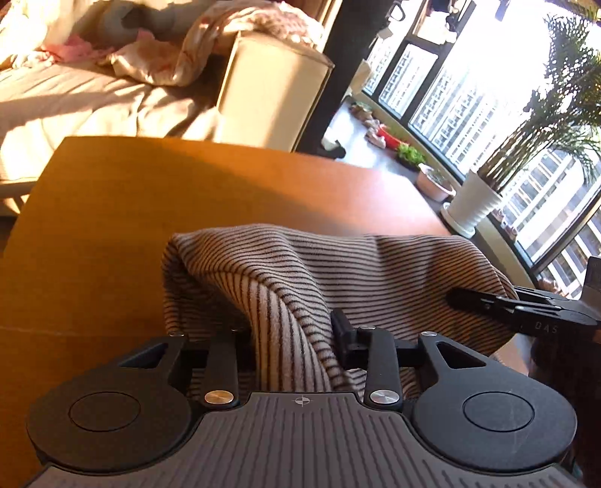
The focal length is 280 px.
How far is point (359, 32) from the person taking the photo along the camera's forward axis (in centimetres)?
91.7

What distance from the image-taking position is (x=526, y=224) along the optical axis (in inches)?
61.20

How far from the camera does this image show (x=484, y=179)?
4.989 ft

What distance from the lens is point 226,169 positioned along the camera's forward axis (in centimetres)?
32.0

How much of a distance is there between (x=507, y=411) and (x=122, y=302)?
0.715 ft

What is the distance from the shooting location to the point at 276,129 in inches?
26.61

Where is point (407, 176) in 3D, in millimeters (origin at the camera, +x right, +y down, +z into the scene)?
(861, -569, 2097)

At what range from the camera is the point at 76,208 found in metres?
0.200

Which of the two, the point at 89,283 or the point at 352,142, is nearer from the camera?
the point at 89,283

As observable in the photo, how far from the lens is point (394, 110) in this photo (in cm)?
281.9

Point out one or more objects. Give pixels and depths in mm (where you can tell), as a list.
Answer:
- striped garment (338, 270)
- wooden table (132, 210): 226 mm
- white potted plant (477, 203): 1557 mm
- sofa (94, 101): 465 mm

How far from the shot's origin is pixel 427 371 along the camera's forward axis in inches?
2.97

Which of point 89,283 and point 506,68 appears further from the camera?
point 506,68

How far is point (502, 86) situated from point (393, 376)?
2664 mm

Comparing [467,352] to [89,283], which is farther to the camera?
[89,283]

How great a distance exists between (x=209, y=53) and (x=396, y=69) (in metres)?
3.032

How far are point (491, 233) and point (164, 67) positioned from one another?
2169 mm

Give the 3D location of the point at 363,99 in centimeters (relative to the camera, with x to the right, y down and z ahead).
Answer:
(79.0, -186.4, 312.0)
